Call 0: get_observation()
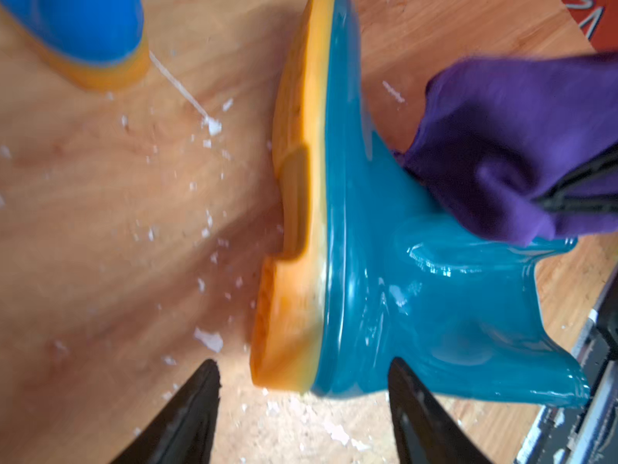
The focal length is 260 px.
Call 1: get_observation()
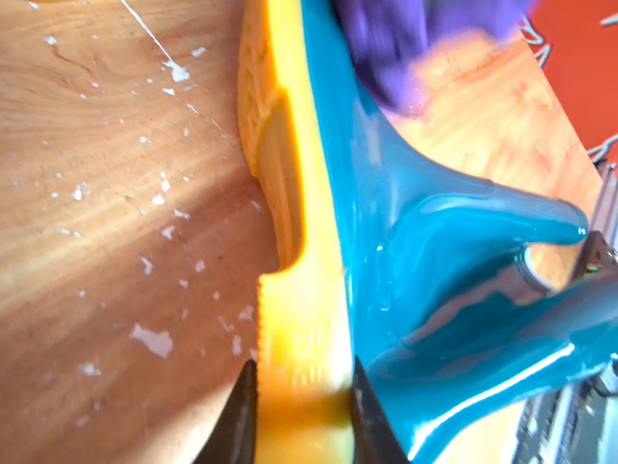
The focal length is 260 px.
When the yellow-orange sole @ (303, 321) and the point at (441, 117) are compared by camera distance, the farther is the point at (441, 117).
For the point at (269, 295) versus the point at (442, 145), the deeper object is the point at (442, 145).
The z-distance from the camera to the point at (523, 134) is 35.1 cm.
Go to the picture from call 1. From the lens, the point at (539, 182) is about 34.5 cm away.
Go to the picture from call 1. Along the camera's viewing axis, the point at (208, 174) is 14.5 cm out.
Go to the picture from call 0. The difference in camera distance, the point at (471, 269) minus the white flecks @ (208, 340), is 6.1 cm.
